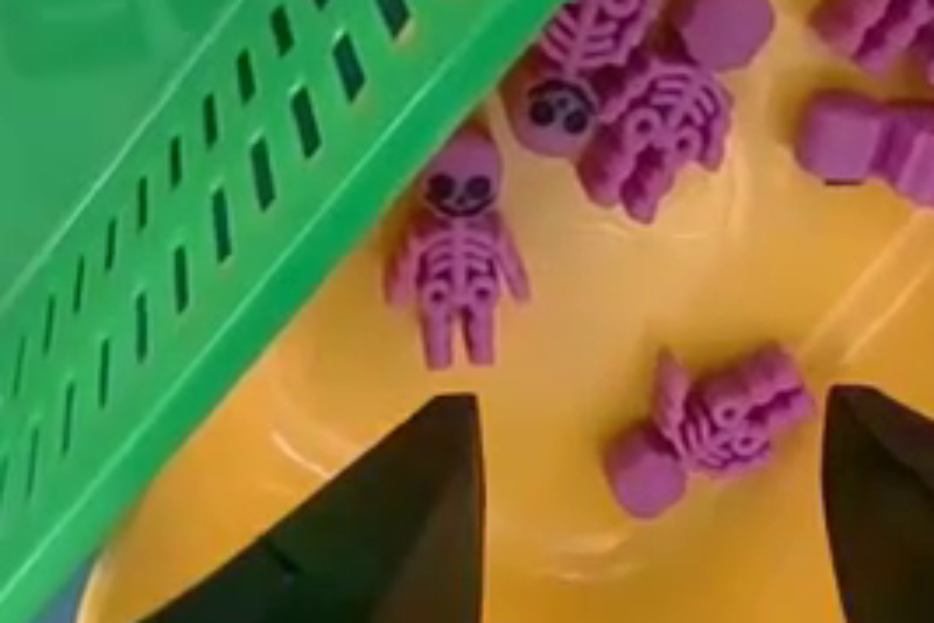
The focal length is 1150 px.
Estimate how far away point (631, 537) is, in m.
0.187
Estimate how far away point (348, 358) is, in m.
0.164
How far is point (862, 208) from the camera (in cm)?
16.7
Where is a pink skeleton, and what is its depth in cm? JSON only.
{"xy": [456, 257], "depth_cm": 15.3}
